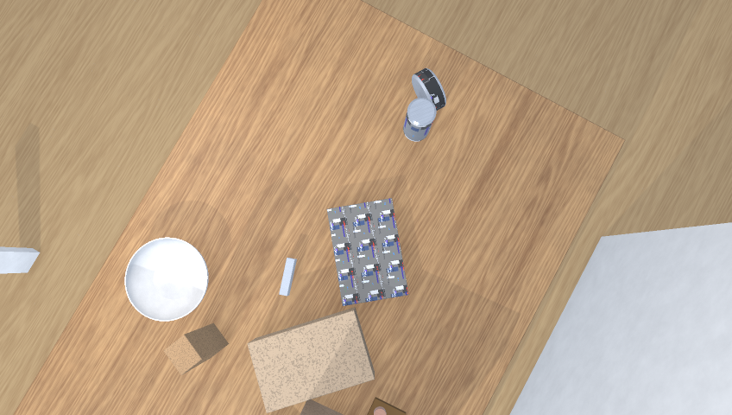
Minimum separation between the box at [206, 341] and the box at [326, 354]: 5.4 centimeters
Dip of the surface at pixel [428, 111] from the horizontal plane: 0°
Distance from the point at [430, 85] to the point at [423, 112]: 8.6 centimeters
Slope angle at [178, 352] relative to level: 0°
